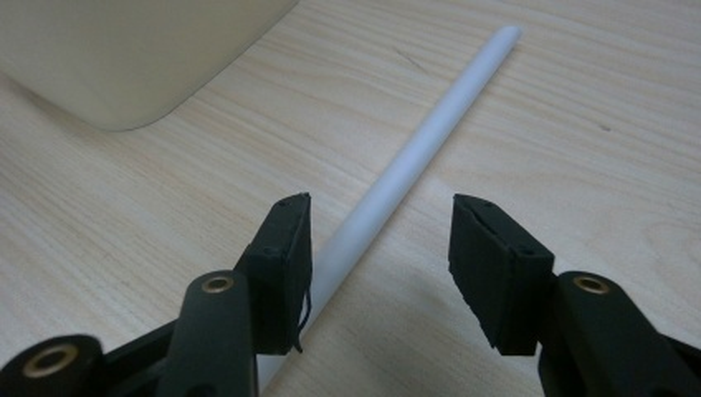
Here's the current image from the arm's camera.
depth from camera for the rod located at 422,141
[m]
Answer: 0.142 m
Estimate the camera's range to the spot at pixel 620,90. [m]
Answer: 0.161 m
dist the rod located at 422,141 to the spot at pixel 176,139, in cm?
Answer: 10.4 cm
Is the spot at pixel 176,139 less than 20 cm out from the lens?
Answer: yes
